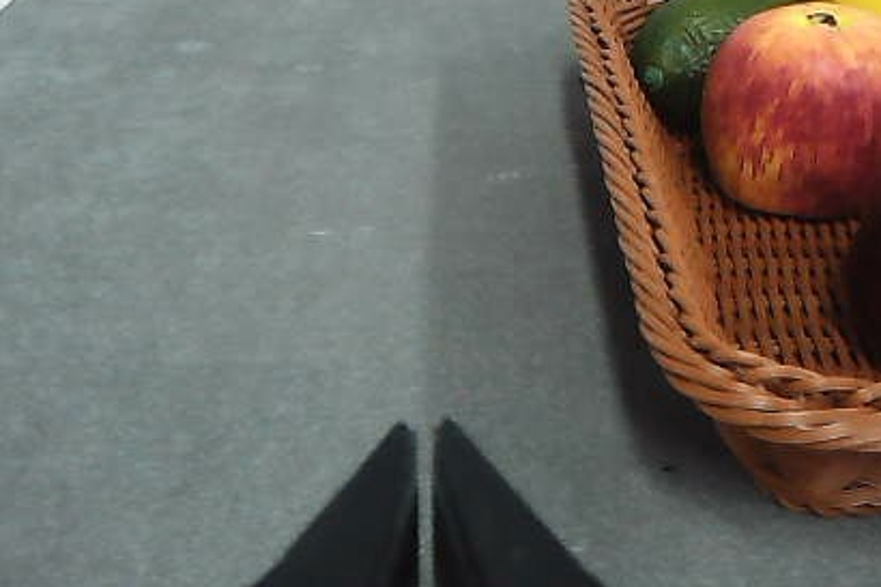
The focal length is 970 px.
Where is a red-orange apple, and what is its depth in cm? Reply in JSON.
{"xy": [813, 84], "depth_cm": 31.1}
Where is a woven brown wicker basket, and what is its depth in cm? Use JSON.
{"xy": [733, 284], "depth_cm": 31.7}
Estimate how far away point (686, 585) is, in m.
0.238
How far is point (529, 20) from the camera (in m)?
0.545
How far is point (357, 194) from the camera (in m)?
0.395
